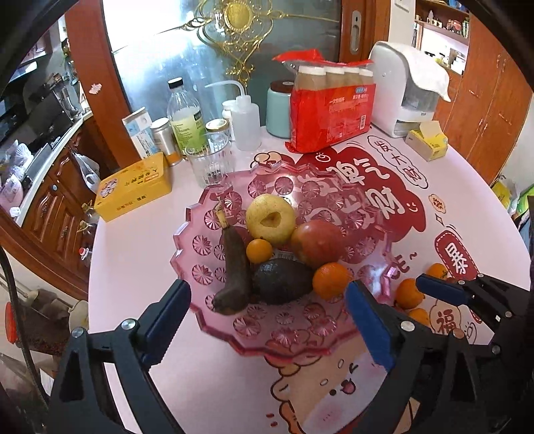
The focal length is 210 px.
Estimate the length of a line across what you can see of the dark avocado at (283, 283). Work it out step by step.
True size ≈ 5.4 cm
Opposite edges: (283, 258), (283, 303)
Size in pixels = 303 - 258 = 45 px
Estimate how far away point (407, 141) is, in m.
0.474
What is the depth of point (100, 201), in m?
0.330
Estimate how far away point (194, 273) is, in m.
0.235
